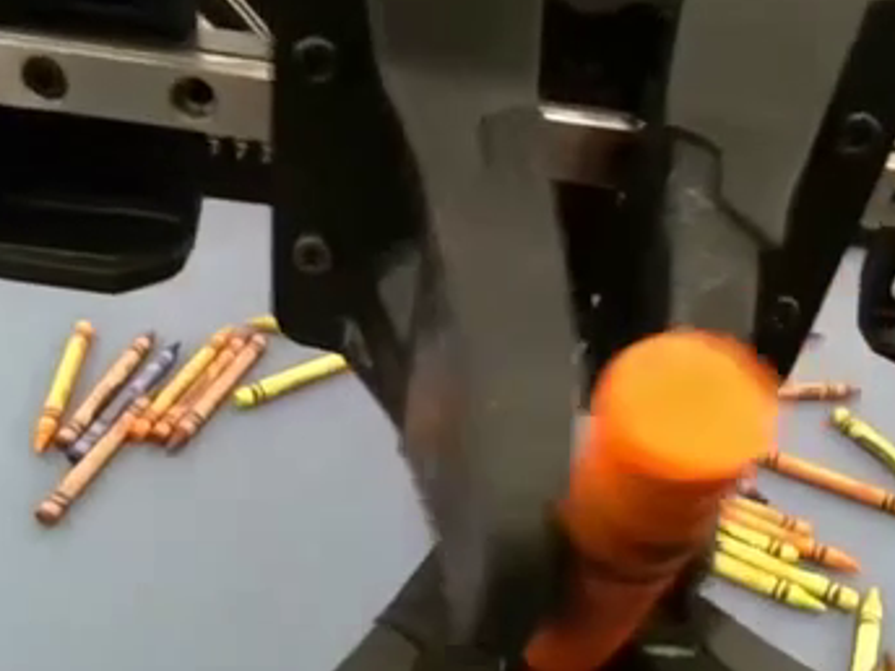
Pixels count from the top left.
Prompt: If you rotated the image a half turn, which side of the yellow crayon seen at 846,422 would the dark blue crayon seen at 146,378 be on, left or right?
Response: right

Prompt: From the viewpoint of someone looking back toward the camera, is the yellow crayon seen at 846,422 left of the dark blue crayon seen at 146,378?
Response: yes

